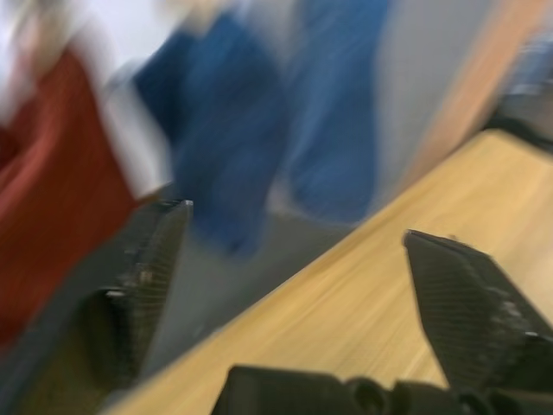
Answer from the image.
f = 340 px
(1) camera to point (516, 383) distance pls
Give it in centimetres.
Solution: ~6.4 centimetres
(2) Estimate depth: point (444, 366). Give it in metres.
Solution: ~0.080 metres
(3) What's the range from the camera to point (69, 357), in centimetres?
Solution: ~5.9 centimetres
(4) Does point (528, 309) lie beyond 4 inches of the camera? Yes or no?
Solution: No
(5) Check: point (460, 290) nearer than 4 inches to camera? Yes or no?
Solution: Yes
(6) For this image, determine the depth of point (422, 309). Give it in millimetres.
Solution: ~92 millimetres
